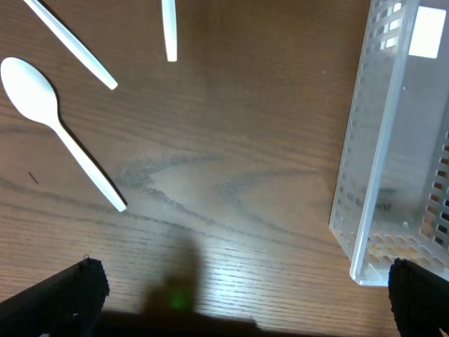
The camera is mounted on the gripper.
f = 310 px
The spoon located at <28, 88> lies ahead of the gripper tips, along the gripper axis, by 20 centimetres.
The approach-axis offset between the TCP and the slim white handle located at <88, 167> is 19 centimetres.
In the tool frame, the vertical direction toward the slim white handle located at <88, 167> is down.
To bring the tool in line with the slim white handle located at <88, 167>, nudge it left.
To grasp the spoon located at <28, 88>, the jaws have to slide left.
